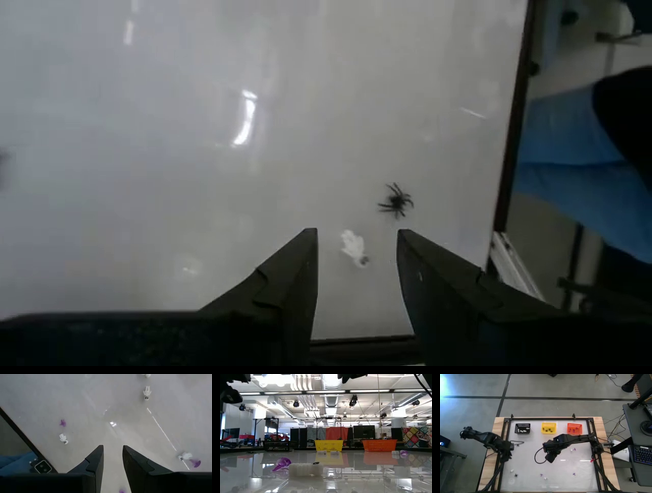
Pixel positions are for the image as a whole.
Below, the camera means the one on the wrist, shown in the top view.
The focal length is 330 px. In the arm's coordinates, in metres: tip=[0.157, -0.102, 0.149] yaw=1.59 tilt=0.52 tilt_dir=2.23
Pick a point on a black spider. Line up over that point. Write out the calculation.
Black spider: pixel (395, 199)
Where the gripper would land: (257, 202)
Gap right in the image ≈ 0.125 m
Gap up in the image ≈ -0.002 m
Image right, in the arm's axes = (cos(yaw), sin(yaw)) = (cos(1.59), sin(1.59)) = (-0.019, 1.000)
Image up, in the arm's axes = (-sin(yaw), cos(yaw)) = (-1.000, -0.019)
Move = gap right × image right + gap up × image up = 0.125 × (-0.019, 1.000) + (-0.002) × (-1.000, -0.019) = (0.000, 0.125) m
Target = tip + move = (0.157, -0.102) + (0.000, 0.125) = (0.157, 0.023) m
Distance to move = √(0.000² + 0.125²) = 0.125 m
Lined up already (within 0.02 m)? 0.125 ≥ 0.02, so no
